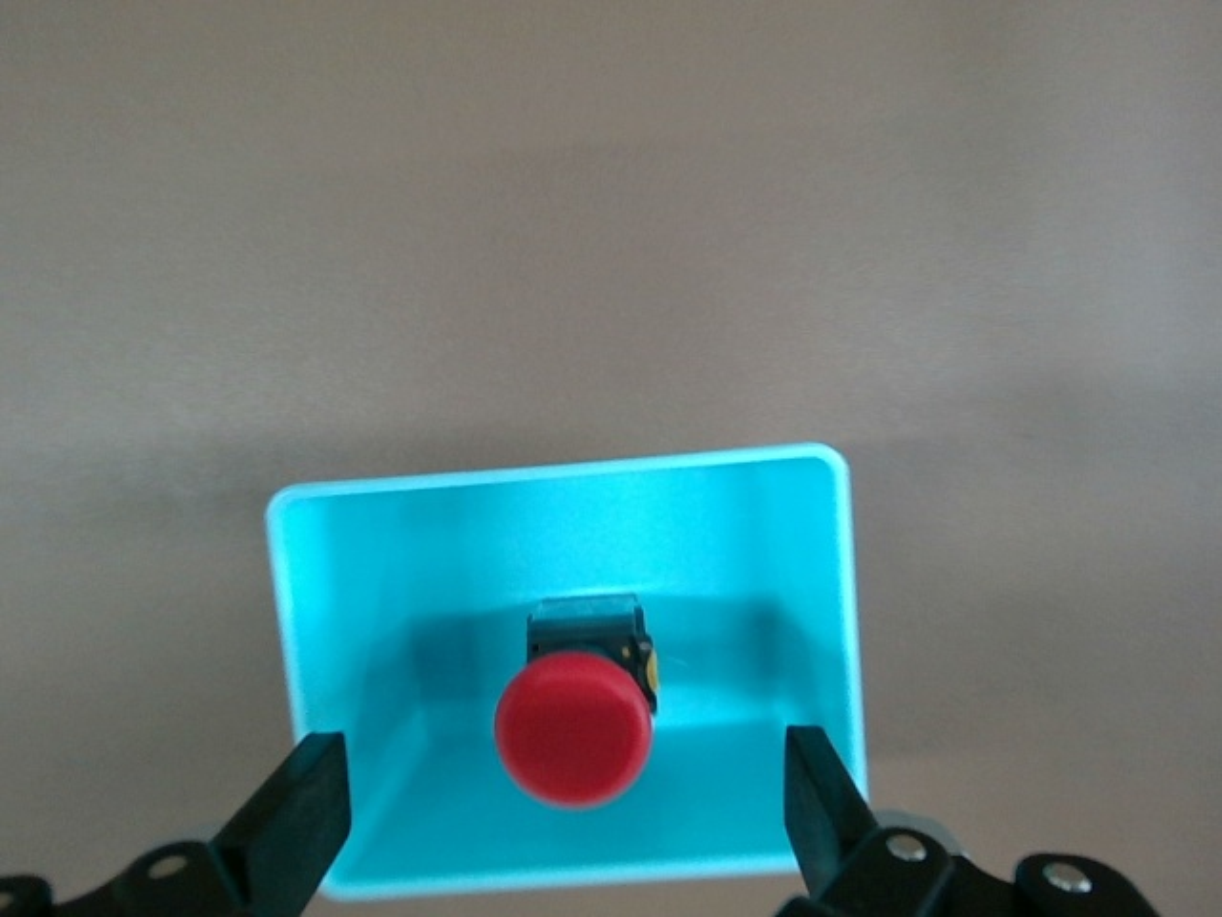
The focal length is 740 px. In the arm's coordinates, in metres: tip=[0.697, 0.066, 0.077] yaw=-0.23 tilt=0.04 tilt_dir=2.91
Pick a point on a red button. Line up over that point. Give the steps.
Red button: pixel (573, 728)
Where the gripper would land: (573, 731)
Error right in the image ≈ 0.000 m
Error up in the image ≈ 0.000 m
Image right, in the arm's axes = (cos(yaw), sin(yaw)) = (cos(-0.23), sin(-0.23)) = (0.974, -0.228)
Image up, in the arm's axes = (-sin(yaw), cos(yaw)) = (0.228, 0.974)
Move = error right × image right + error up × image up = 0.000 × (0.974, -0.228) + 0.000 × (0.228, 0.974) = (0.000, 0.000) m
Goal = tip + move = (0.697, 0.066) + (0.000, 0.000) = (0.697, 0.066) m
Length of the move = √(0.000² + 0.000²) = 0.000 m
Lined up to begin with (within 0.02 m)? 0.000 < 0.02, so yes
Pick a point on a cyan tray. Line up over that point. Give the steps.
Cyan tray: pixel (346, 593)
Where the gripper would land: (573, 731)
Error right in the image ≈ -0.069 m
Error up in the image ≈ 0.023 m
Image right, in the arm's axes = (cos(yaw), sin(yaw)) = (cos(-0.23), sin(-0.23)) = (0.974, -0.228)
Image up, in the arm's axes = (-sin(yaw), cos(yaw)) = (0.228, 0.974)
Move = error right × image right + error up × image up = -0.069 × (0.974, -0.228) + 0.023 × (0.228, 0.974) = (-0.062, 0.038) m
Goal = tip + move = (0.697, 0.066) + (-0.062, 0.038) = (0.635, 0.104) m
Length of the move = √((-0.062)² + 0.038²) = 0.073 m
Lined up to begin with (within 0.02 m)? 0.073 ≥ 0.02, so no
